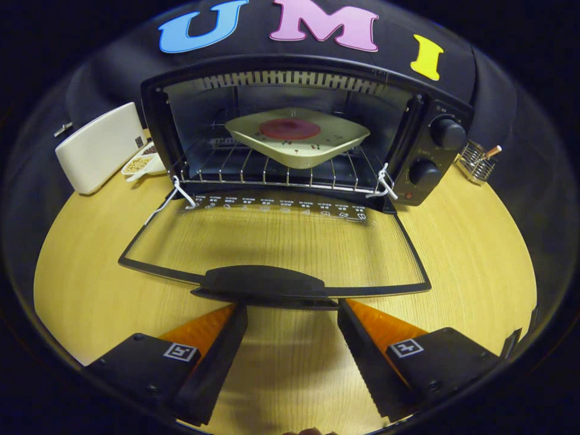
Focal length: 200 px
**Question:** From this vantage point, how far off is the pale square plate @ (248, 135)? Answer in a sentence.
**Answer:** Measured from the camera, the pale square plate @ (248, 135) is 0.194 meters away.

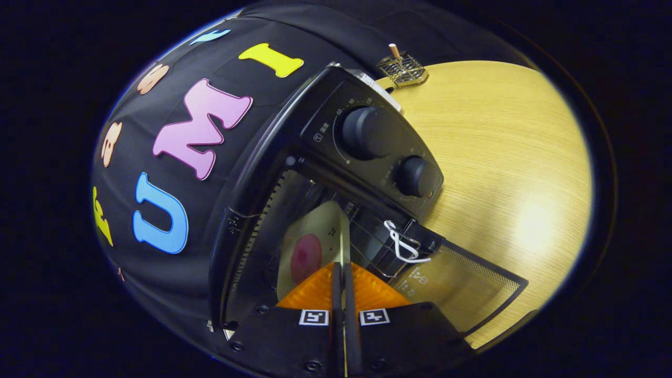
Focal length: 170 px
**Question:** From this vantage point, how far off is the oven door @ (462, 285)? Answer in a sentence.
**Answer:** Measured from the camera, the oven door @ (462, 285) is 0.115 meters away.

